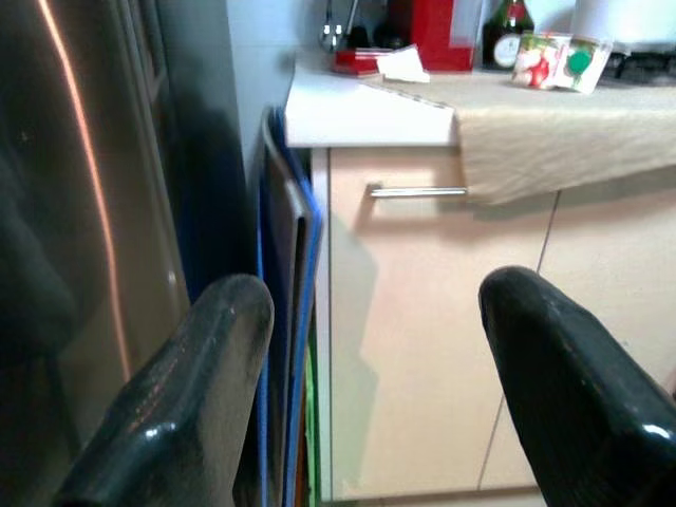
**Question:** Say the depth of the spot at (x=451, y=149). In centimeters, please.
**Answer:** About 46.5cm from the camera.

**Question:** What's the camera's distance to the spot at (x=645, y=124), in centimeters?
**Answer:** That's 45.3cm.

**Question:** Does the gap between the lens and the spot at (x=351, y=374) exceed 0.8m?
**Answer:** No.

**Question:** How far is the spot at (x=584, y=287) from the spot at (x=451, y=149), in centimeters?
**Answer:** That's roughly 29.9cm.

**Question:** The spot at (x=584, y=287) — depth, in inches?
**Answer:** Maybe 23.3in.

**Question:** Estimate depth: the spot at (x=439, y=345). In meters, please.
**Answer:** Roughly 0.612m from the viewpoint.

